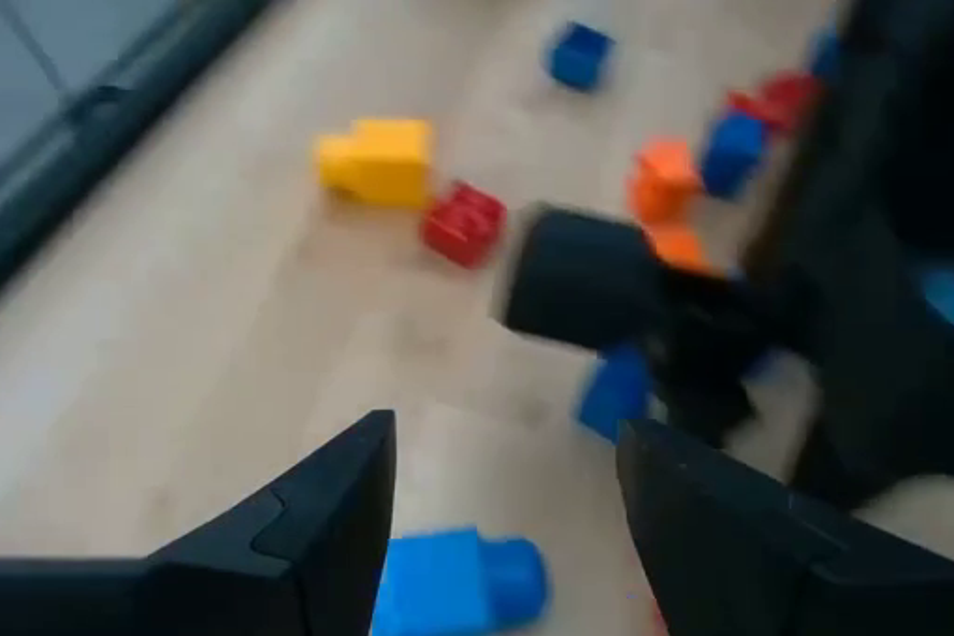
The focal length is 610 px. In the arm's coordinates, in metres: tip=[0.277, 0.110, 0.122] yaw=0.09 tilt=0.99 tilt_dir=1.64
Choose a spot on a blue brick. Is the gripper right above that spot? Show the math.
Blue brick: at (457, 584)
Where the gripper would land: (474, 595)
Offset right in the picture ~ -0.005 m
Offset up in the picture ~ 0.003 m
Picture right, in the arm's axes = (cos(yaw), sin(yaw)) = (cos(0.09), sin(0.09)) = (0.996, 0.090)
Picture up, in the arm's axes = (-sin(yaw), cos(yaw)) = (-0.090, 0.996)
Move = offset right * picture right + offset up * picture up = -0.005 * (0.996, 0.090) + 0.003 * (-0.090, 0.996) = (-0.005, 0.003) m
Target = tip + move = (0.277, 0.110) + (-0.005, 0.003) = (0.272, 0.113) m
Distance to move = sqrt((-0.005)**2 + 0.003**2) = 0.006 m
Lined up (within 0.02 m)? 0.006 < 0.02, so yes
